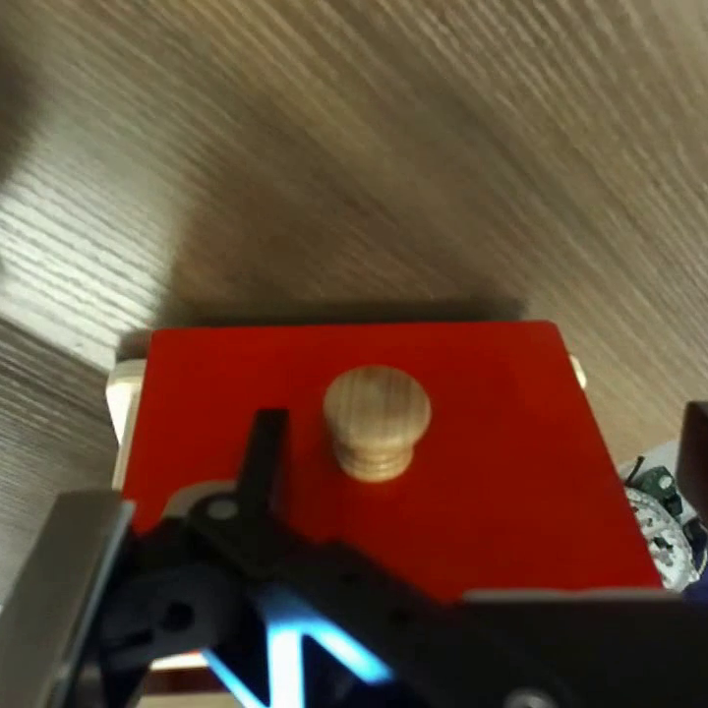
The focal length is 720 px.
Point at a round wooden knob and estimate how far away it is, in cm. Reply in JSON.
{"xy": [377, 418], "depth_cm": 16.0}
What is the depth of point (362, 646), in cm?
7.9
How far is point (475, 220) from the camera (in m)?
0.20
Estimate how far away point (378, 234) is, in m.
0.20
